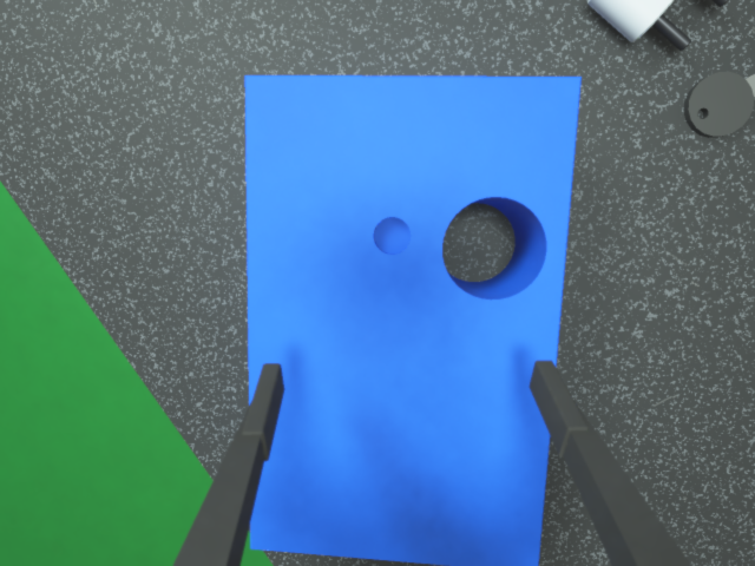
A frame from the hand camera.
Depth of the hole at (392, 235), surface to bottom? approximately 4 millimetres
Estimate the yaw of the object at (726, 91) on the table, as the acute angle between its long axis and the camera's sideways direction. approximately 44 degrees
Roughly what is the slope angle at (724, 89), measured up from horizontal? approximately 0 degrees
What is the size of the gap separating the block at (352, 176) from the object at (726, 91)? approximately 54 millimetres
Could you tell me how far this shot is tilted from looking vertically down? approximately 9 degrees
